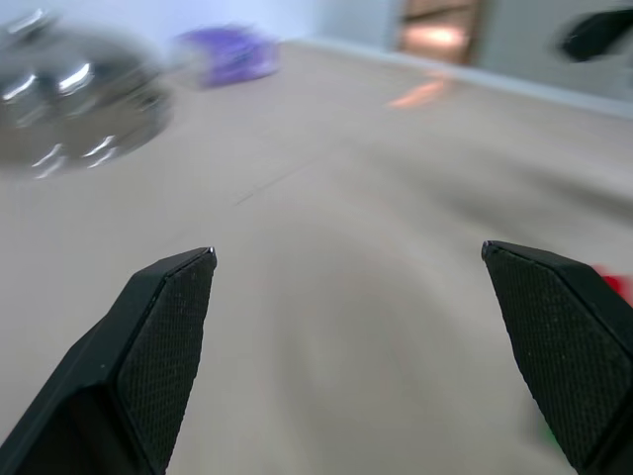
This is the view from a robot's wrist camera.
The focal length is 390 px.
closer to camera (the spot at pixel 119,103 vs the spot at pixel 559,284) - The spot at pixel 559,284.
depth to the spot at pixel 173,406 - 7.1 cm.
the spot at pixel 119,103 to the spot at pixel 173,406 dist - 42.7 cm.
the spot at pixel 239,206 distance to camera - 34.3 cm.
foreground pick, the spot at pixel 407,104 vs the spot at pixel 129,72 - The spot at pixel 129,72.
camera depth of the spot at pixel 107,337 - 6.1 cm.
